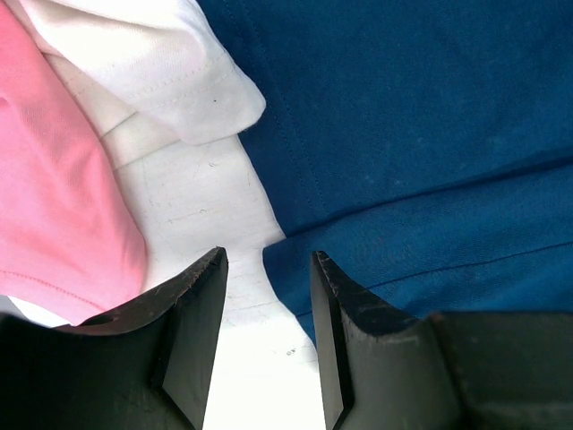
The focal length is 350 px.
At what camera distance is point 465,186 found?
0.528 ft

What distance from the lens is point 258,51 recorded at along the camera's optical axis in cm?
14.0

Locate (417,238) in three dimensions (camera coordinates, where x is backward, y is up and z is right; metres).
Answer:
(-0.173, -0.010, 0.068)

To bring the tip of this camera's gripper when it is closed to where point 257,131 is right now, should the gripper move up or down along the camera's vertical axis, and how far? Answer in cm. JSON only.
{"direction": "up", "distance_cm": 5.5}

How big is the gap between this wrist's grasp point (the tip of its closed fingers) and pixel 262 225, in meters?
0.034

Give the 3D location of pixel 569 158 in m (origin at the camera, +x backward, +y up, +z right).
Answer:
(-0.152, 0.026, 0.127)

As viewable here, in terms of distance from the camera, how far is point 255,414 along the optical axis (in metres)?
0.259

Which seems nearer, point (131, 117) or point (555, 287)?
point (131, 117)

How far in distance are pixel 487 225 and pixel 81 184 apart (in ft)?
0.630

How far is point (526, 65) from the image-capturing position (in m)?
0.136

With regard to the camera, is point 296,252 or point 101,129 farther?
point 296,252

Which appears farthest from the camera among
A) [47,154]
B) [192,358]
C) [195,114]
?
[47,154]

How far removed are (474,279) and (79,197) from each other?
200 mm

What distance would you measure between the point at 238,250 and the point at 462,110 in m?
0.124

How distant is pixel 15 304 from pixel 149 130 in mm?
155

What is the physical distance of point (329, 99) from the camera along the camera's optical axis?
14.7 centimetres

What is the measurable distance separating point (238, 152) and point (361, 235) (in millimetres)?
72

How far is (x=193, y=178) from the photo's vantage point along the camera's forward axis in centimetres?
17.0

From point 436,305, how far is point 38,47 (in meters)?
0.217

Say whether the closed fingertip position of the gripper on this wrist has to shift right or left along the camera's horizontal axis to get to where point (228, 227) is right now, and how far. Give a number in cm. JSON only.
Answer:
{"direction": "left", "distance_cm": 2.1}

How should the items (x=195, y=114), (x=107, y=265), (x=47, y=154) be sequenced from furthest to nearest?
(x=107, y=265) > (x=47, y=154) > (x=195, y=114)

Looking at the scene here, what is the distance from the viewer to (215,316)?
0.137 meters

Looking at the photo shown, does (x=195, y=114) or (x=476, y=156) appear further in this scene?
(x=476, y=156)

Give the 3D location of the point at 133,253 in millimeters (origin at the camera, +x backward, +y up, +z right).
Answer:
(-185, -19, -77)

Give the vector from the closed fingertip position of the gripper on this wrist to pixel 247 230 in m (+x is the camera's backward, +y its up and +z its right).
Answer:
(-0.033, 0.010, -0.011)

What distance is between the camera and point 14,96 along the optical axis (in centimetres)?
13.1

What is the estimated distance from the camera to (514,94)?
0.141m
